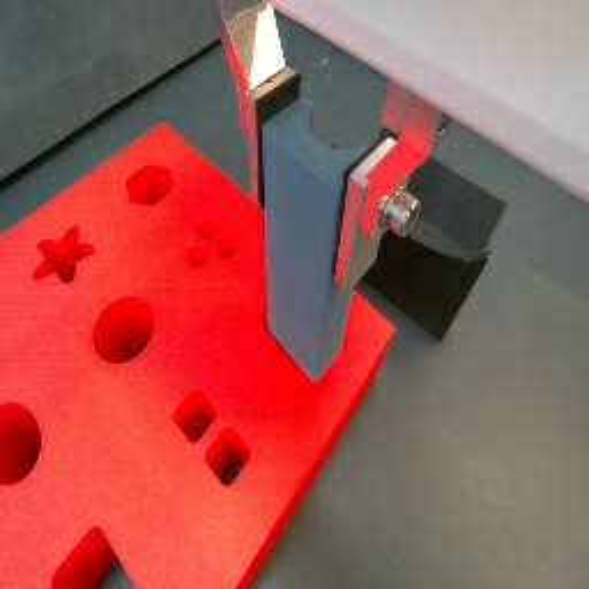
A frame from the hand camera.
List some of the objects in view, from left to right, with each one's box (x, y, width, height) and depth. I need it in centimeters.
1. red shape sorter board: [0, 127, 393, 462]; 18.7 cm
2. black plastic part: [364, 159, 142, 182]; 24.9 cm

